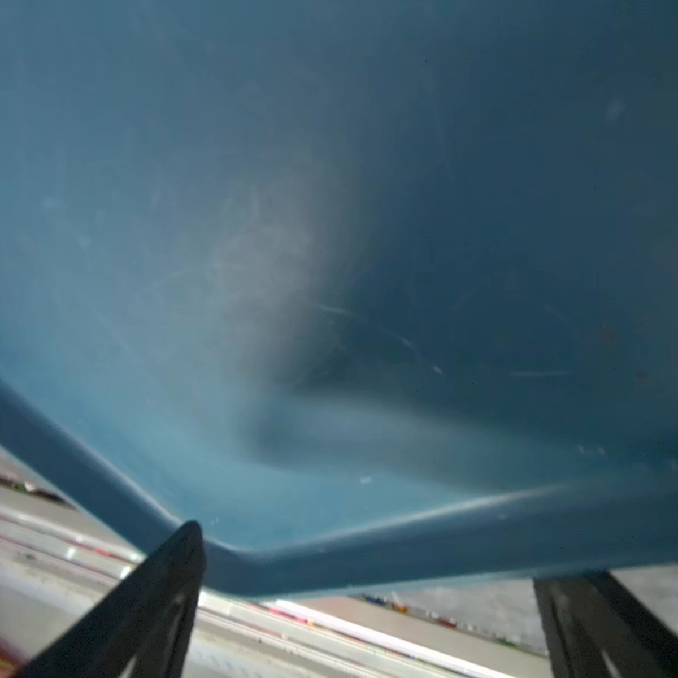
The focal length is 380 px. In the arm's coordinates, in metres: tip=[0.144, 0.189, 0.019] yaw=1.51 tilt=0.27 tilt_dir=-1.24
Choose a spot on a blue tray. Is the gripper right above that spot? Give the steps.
Blue tray: at (418, 290)
Spot straight below the gripper: (380, 501)
Error right in the picture ≈ 0.006 m
Error up in the picture ≈ 0.061 m
Picture right, in the arm's axes = (cos(yaw), sin(yaw)) = (cos(1.51), sin(1.51)) = (0.061, 0.998)
Picture up, in the arm's axes = (-sin(yaw), cos(yaw)) = (-0.998, 0.061)
Move = error right · picture right + error up · picture up = 0.006 · (0.061, 0.998) + 0.061 · (-0.998, 0.061) = (-0.061, 0.010) m
New position = tip + move = (0.144, 0.189) + (-0.061, 0.010) = (0.083, 0.199) m
Distance to move = √((-0.061)² + 0.010²) = 0.062 m
Lined up (within 0.02 m)? 0.062 ≥ 0.02, so no
